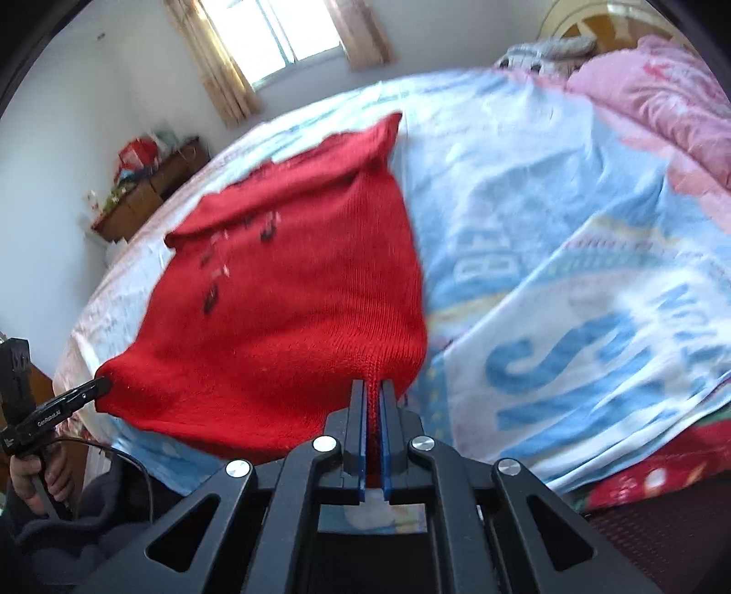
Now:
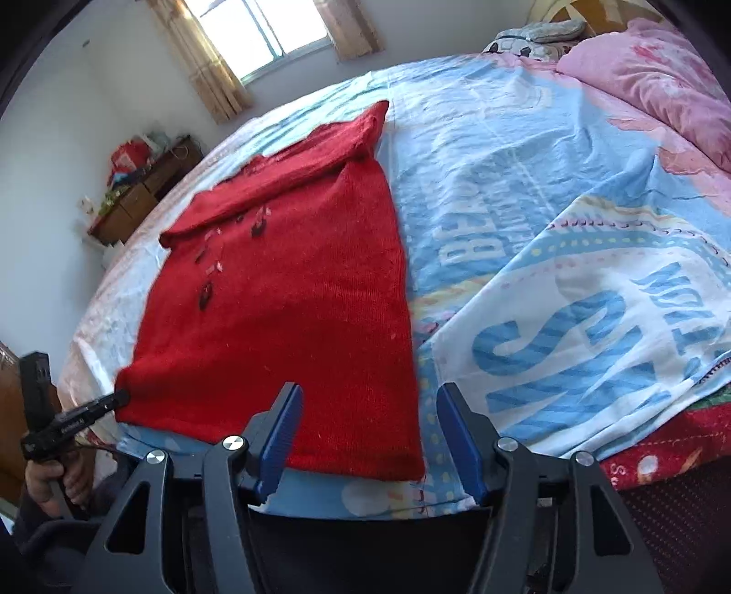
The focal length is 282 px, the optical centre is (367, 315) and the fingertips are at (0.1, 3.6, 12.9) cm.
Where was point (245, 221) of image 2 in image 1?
[254, 226]
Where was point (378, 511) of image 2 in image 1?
[382, 524]
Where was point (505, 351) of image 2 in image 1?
[518, 368]
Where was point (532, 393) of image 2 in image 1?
[542, 411]
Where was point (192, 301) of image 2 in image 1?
[196, 304]
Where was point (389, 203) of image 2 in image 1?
[403, 216]
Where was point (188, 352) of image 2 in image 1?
[189, 355]
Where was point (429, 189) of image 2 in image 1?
[443, 204]
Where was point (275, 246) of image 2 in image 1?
[285, 253]
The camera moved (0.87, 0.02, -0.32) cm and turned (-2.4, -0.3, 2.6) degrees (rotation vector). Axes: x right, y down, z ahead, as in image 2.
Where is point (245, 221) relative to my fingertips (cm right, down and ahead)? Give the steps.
Match in image 1: (254, 226)
Lens distortion: too large to triangulate
Depth by eye: about 29.5 cm
Right of the camera: about -14.3 cm
Down from the camera: about -10.9 cm
Offset = (right, down, depth) - fingertips = (-14.3, -10.9, 29.5) - (0.1, 3.6, 12.9) = (-14.4, -14.5, 16.6) cm
Is that point where the fingertips would close? no
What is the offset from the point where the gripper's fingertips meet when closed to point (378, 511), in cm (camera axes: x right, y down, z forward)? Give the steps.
Match in image 1: (382, 524)
Lens distortion: too large to triangulate
Depth by eye: about 12.5 cm
Right of the camera: about 0.5 cm
Down from the camera: about 10.6 cm
Offset = (right, down, depth) - fingertips = (0.5, 10.6, 12.5) - (0.1, 3.6, 12.9) = (0.4, 7.0, -0.4) cm
Is that point where the fingertips would close? no
